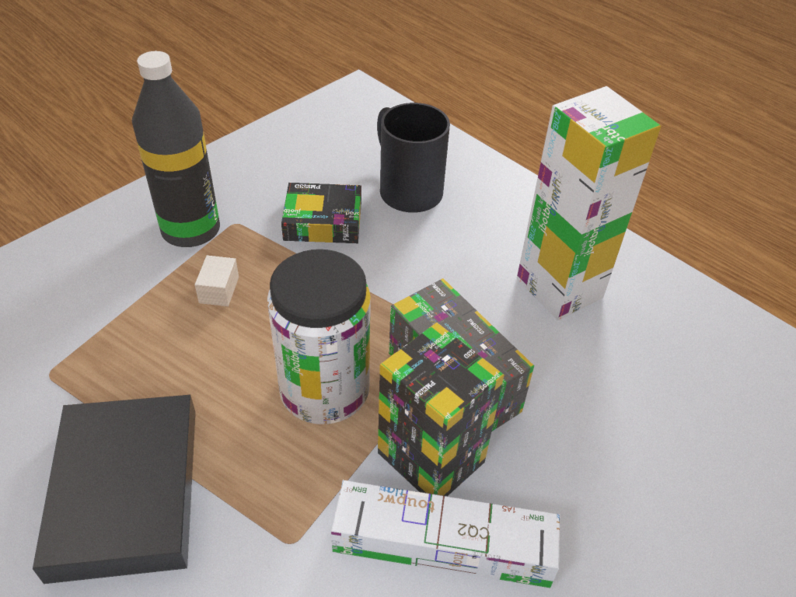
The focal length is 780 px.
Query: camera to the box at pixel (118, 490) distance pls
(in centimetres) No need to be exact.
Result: roughly 65 cm
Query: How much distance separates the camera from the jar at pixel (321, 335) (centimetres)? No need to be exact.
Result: roughly 63 cm
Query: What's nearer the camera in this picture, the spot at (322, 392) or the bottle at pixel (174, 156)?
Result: the spot at (322, 392)
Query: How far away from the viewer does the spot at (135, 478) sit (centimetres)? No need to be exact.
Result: roughly 65 cm
